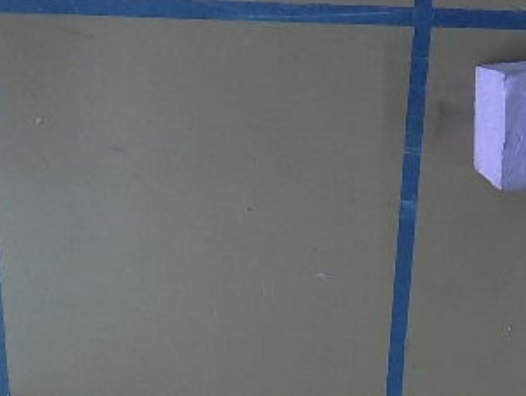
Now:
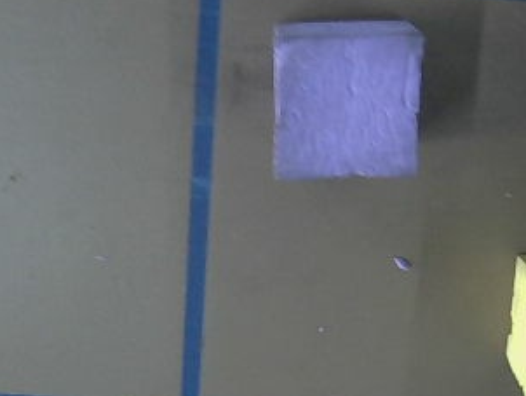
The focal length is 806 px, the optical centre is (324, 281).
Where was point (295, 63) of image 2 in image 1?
[518, 92]
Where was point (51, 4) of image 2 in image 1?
[290, 61]
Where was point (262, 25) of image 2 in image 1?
[463, 67]
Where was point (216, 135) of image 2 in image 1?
[423, 162]
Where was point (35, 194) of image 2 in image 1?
[268, 222]
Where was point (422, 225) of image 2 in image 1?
out of view
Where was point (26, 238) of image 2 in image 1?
[258, 261]
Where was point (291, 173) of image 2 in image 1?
[512, 184]
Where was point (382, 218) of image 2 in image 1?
out of view
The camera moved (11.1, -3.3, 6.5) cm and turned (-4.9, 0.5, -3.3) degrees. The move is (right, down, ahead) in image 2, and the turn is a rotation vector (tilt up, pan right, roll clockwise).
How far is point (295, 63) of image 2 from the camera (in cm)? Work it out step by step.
In image 1: (518, 92)
Lens distortion: small
Without the rotation = (518, 92) rotated by (4.9, -0.5, 3.3) degrees = (528, 30)
Parallax in x = 528 - 295 = 233 px
Pixels from centre = 528 - 324 = 204 px
Depth = (focal length * move right - pixels from centre * move ahead) / parallax = (806 * 11.1 - 204 * 6.5) / 233 = (8946.6 - 1326) / 233 = 7620.6 / 233 = 32.7 cm
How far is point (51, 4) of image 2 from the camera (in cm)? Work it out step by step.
In image 1: (290, 61)
Lens distortion: small
Without the rotation = (290, 61) rotated by (4.9, -0.5, 3.3) degrees = (297, -17)
Parallax in x = 297 - 51 = 246 px
Pixels from centre = 297 - 324 = -27 px
Depth = (focal length * move right - pixels from centre * move ahead) / parallax = (806 * 11.1 - (-27) * 6.5) / 246 = (8946.6 - (-175.5)) / 246 = 9122.1 / 246 = 37.1 cm
